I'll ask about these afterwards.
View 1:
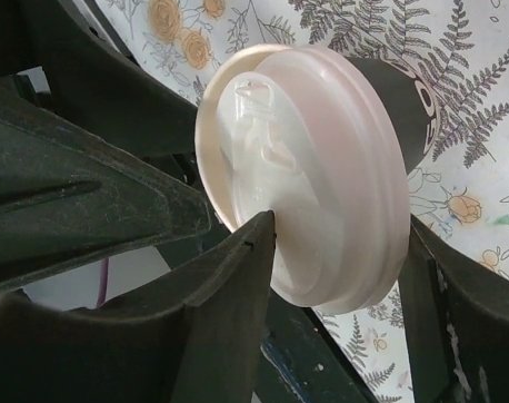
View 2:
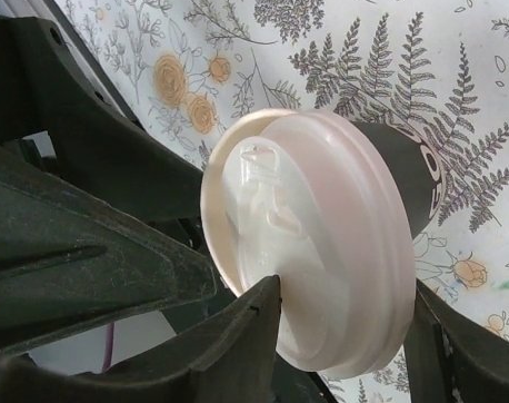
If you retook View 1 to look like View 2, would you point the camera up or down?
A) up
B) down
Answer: A) up
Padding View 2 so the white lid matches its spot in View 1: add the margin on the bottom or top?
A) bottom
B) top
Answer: A) bottom
